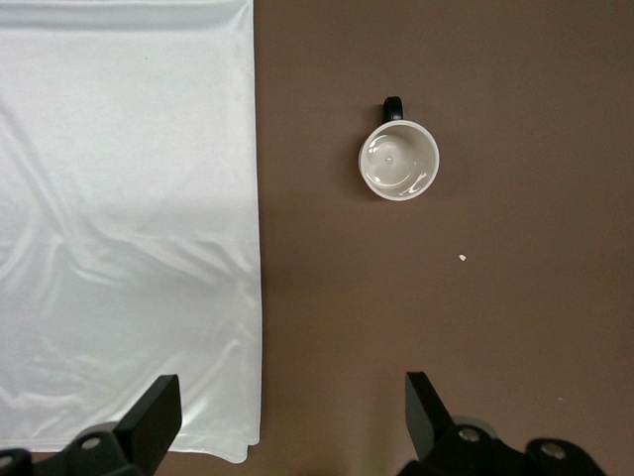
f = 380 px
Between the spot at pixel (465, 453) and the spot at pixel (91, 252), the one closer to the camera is the spot at pixel (465, 453).
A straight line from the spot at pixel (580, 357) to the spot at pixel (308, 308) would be 44.1 cm long.
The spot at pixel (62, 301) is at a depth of 60.3 cm.
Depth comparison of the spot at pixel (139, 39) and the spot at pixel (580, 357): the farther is the spot at pixel (580, 357).
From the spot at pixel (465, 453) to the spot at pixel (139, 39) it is 60.2 cm.
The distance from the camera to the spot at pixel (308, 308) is 59.9 cm.
